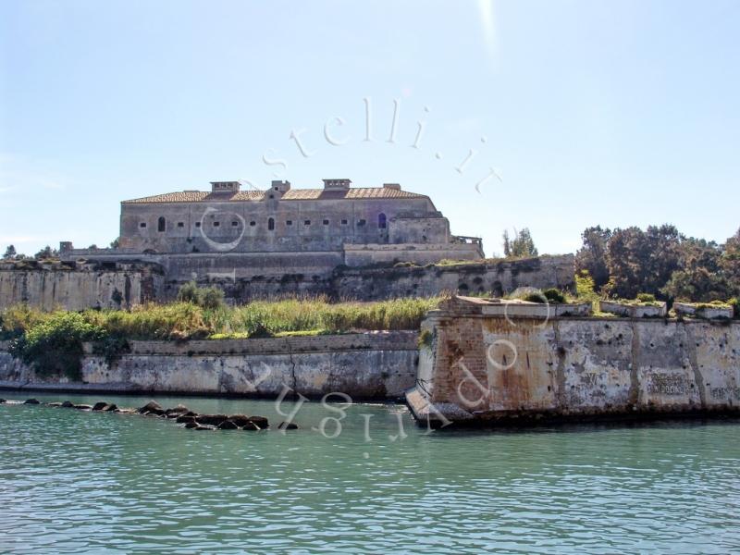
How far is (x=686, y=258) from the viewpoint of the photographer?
140 feet

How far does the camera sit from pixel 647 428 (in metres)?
19.3

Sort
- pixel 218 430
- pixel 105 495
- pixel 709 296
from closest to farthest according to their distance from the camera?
pixel 105 495 → pixel 218 430 → pixel 709 296

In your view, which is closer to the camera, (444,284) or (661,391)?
(661,391)

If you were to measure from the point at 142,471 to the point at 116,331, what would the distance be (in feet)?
64.7

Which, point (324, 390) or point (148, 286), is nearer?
point (324, 390)

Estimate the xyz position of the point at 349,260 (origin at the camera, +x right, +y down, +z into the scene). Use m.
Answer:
(-1.19, -0.98, 46.88)

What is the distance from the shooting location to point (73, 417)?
22500 mm

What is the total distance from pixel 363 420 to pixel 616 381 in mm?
6672

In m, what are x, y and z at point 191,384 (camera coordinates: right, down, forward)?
(-6.61, 3.94, 30.25)

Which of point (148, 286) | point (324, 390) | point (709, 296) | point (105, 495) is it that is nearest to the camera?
point (105, 495)

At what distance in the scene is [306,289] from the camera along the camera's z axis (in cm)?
4603

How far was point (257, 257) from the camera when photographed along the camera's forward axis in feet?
158

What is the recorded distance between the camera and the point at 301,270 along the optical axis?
4734 cm

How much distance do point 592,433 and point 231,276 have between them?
32.0 meters

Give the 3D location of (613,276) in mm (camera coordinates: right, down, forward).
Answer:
(13135, -75, 44156)

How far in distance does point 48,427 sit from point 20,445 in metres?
2.91

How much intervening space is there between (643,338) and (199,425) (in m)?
11.8

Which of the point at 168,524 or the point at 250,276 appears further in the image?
the point at 250,276

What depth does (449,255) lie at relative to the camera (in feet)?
149

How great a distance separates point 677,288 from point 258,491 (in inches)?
1205

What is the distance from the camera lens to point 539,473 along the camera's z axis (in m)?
13.8

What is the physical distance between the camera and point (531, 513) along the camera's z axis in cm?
1105
